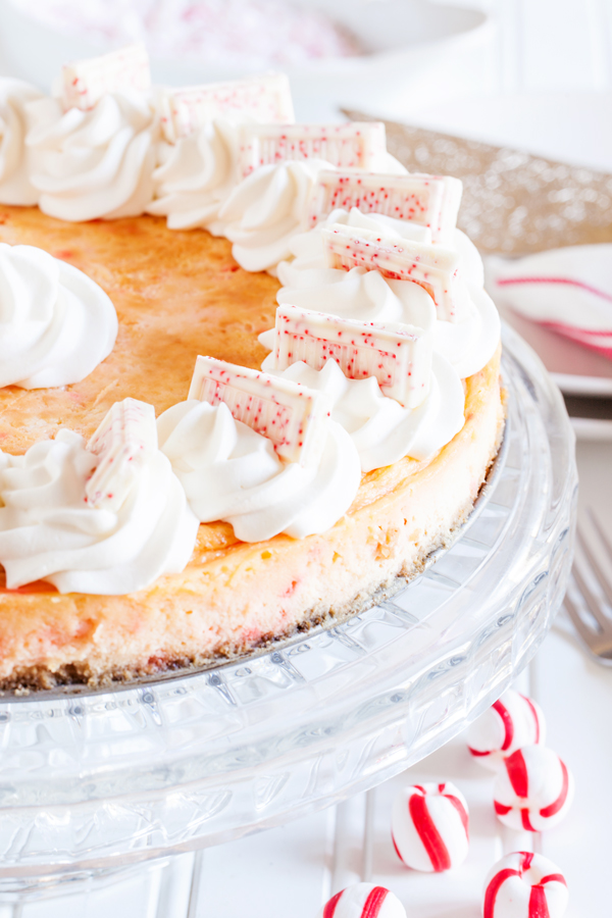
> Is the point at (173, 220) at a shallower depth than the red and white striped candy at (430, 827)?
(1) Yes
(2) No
2
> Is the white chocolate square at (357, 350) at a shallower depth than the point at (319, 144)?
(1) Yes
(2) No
1
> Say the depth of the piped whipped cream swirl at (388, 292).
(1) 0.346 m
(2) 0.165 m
1
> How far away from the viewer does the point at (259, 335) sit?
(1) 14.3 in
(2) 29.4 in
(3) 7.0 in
1
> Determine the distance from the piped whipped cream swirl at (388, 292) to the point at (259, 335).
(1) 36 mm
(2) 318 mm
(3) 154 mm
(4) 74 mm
1
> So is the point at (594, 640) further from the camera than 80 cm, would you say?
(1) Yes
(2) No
2
